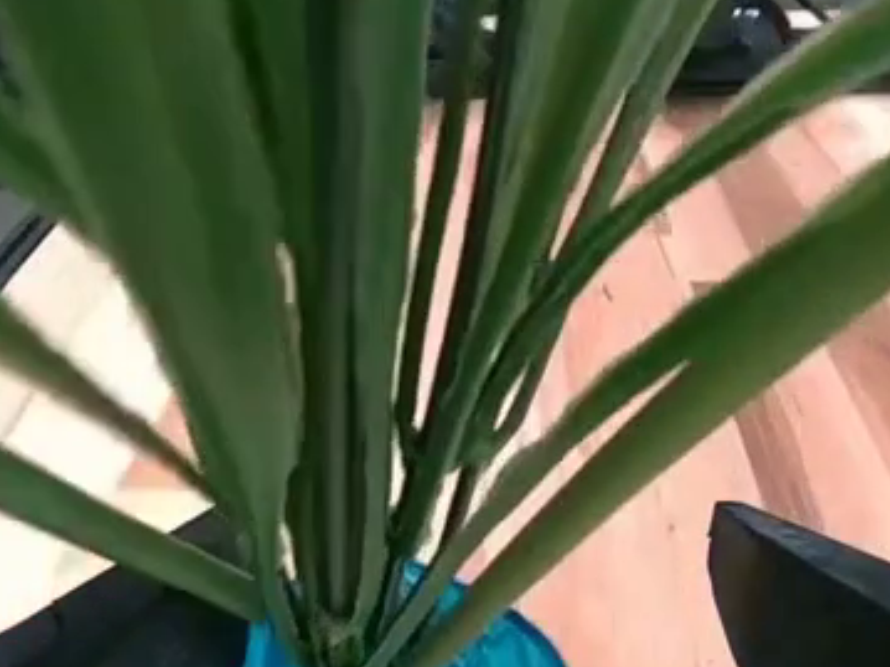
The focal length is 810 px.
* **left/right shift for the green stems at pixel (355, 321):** Left by 1.6 cm
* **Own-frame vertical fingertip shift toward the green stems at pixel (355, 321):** Up
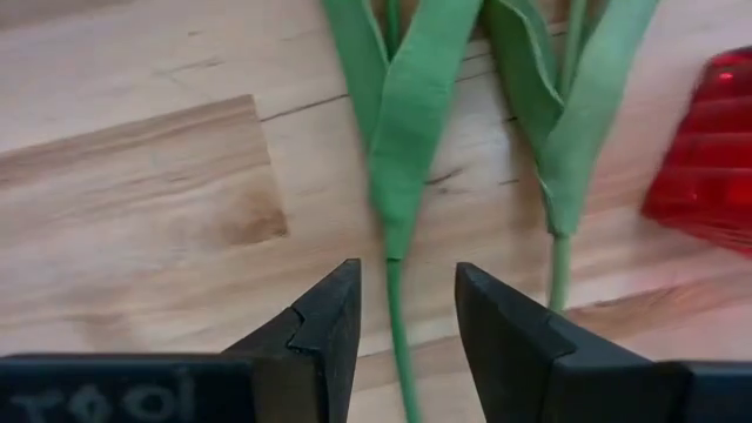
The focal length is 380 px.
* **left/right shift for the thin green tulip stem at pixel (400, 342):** Left by 0.3 cm
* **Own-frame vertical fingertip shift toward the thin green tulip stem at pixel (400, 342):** Down
